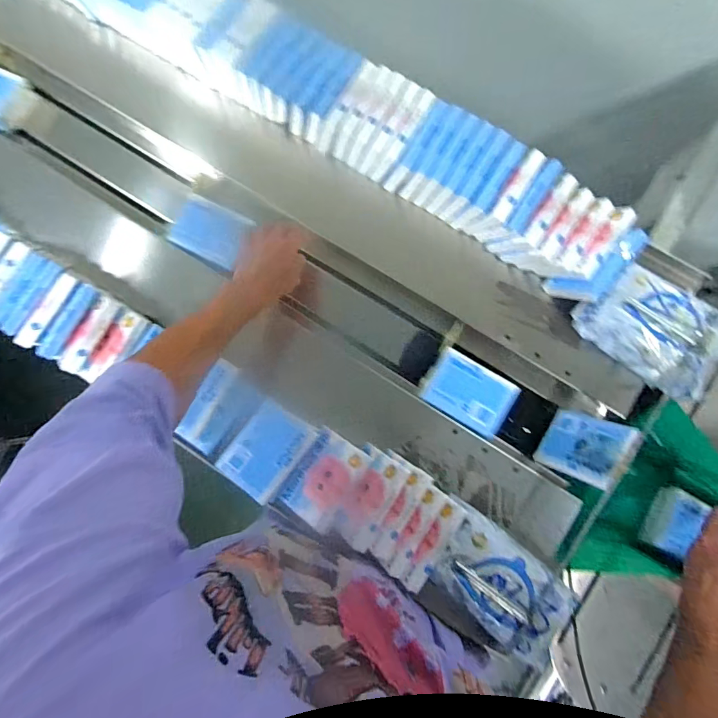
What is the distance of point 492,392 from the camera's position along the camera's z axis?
0.636 metres

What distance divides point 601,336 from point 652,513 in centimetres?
26.6

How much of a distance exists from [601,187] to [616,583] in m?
1.052

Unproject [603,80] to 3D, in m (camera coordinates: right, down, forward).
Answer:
(0.628, -0.716, 1.136)

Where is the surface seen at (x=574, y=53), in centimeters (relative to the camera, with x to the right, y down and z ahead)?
(57.9, -81.9, 118.4)

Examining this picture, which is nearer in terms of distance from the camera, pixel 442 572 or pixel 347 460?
pixel 442 572

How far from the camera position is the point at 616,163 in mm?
1176

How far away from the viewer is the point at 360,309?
2.414 ft

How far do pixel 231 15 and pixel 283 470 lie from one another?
0.678 m

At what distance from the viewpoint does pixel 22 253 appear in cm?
63.2

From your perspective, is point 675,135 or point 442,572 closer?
point 442,572

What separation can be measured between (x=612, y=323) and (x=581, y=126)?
3.019 ft

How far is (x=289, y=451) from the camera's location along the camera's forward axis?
0.594 metres

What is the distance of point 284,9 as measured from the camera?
1886 mm

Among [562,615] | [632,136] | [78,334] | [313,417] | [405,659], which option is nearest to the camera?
[405,659]

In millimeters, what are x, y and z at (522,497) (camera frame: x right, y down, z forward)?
(228, 194, 616)

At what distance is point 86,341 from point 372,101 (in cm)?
53.4

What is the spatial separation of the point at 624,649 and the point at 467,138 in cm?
75.2

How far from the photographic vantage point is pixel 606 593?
636 mm

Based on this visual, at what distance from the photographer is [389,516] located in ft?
1.784

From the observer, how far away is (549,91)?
4.252 ft

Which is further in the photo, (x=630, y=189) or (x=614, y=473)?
(x=630, y=189)

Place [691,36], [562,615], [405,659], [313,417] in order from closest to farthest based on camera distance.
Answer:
[405,659]
[562,615]
[313,417]
[691,36]
